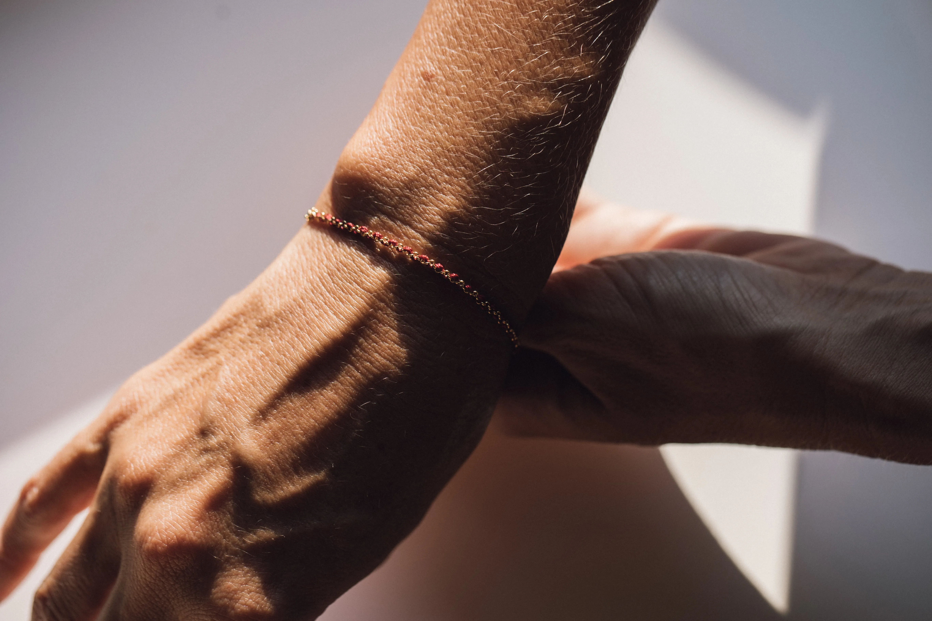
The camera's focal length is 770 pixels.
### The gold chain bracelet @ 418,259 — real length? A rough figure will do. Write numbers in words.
Two inches

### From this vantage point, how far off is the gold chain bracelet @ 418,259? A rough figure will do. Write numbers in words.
Seven inches

